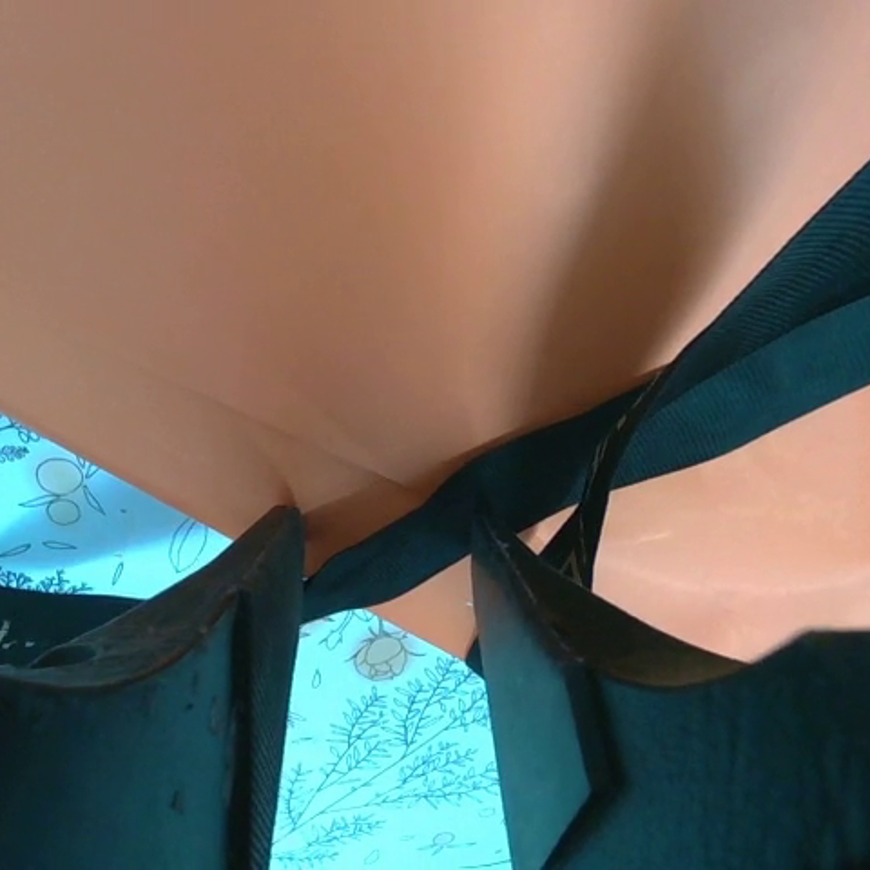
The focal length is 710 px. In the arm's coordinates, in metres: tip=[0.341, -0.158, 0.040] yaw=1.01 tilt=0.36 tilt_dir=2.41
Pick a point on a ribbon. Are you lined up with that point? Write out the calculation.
Ribbon: at (821, 299)
Spot straight below the gripper: (383, 501)
Error right in the picture ≈ 0.078 m
Error up in the picture ≈ 0.048 m
Picture right, in the arm's axes = (cos(yaw), sin(yaw)) = (cos(1.01), sin(1.01)) = (0.532, 0.847)
Picture up, in the arm's axes = (-sin(yaw), cos(yaw)) = (-0.847, 0.532)
Move = error right × picture right + error up × picture up = 0.078 × (0.532, 0.847) + 0.048 × (-0.847, 0.532) = (0.001, 0.092) m
New position = tip + move = (0.341, -0.158) + (0.001, 0.092) = (0.342, -0.066) m
Length of the move = √(0.001² + 0.092²) = 0.092 m
Lined up (within 0.02 m)? 0.092 ≥ 0.02, so no
